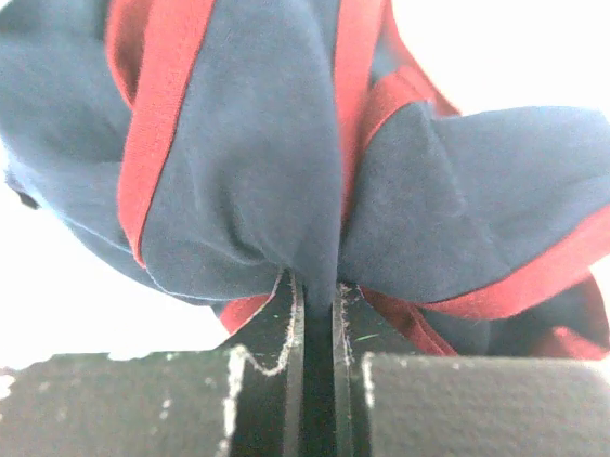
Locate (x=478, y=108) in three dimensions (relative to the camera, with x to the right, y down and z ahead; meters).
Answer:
(0.098, -0.067, 0.233)

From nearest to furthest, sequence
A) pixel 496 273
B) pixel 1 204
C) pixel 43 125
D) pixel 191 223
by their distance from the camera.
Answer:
1. pixel 496 273
2. pixel 191 223
3. pixel 43 125
4. pixel 1 204

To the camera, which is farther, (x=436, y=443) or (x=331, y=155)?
(x=331, y=155)

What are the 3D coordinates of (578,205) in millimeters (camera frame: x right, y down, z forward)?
(74, -6, 111)

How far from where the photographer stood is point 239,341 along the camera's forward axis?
0.280 feet

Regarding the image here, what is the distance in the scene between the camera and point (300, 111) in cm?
11.8

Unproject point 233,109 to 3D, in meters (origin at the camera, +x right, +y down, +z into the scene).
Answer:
(-0.020, -0.034, 0.122)

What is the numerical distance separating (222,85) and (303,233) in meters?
0.05

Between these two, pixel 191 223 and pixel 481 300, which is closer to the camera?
pixel 481 300

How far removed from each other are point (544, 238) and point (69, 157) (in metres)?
0.16

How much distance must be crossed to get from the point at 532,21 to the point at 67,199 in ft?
0.84

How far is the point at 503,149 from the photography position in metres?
0.12

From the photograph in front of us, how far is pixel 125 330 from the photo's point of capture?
0.24 meters

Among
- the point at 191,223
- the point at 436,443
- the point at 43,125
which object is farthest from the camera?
the point at 43,125

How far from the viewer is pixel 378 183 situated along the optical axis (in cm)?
12.4

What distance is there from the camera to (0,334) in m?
0.24

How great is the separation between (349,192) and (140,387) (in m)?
0.10

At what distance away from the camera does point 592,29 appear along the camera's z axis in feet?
0.76

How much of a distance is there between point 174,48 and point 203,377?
11.4 cm

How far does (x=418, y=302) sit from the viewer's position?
11.9 cm

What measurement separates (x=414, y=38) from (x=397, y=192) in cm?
15.7

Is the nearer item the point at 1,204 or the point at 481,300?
the point at 481,300

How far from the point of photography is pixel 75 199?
0.524 feet
